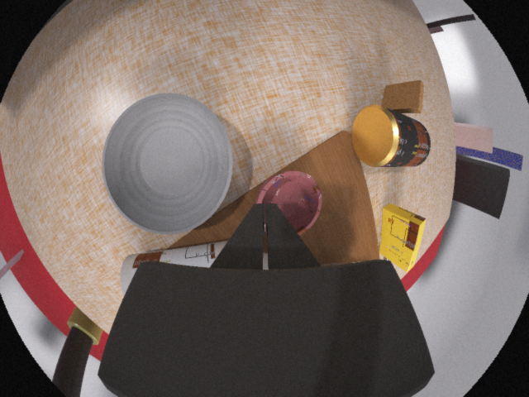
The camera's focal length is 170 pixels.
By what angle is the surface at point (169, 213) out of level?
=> Approx. 49°.
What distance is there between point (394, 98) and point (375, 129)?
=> Approx. 103 mm.
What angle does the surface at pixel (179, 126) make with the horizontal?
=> Approx. 33°.
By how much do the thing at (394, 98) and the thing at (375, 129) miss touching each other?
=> Approx. 4 mm.
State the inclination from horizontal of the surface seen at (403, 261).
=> Approx. 90°.
